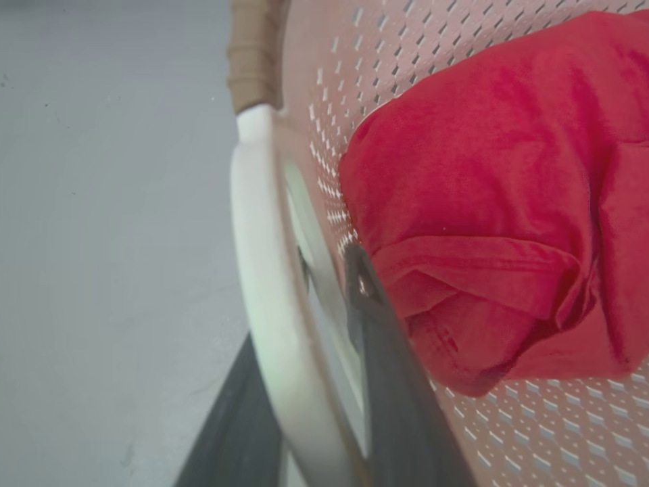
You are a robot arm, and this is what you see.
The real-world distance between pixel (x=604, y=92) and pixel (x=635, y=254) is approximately ninety-nine millimetres.
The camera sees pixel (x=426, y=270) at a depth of one hundred ninety-six millimetres.
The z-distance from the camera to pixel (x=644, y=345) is one hundred ninety millimetres.
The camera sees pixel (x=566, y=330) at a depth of one hundred ninety millimetres.
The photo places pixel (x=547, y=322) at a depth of one hundred ninety-three millimetres.
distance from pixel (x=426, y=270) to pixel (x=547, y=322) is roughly eighty-one millimetres
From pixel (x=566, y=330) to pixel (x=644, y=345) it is fifty-four millimetres.
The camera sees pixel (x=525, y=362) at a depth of one hundred ninety-eight millimetres.
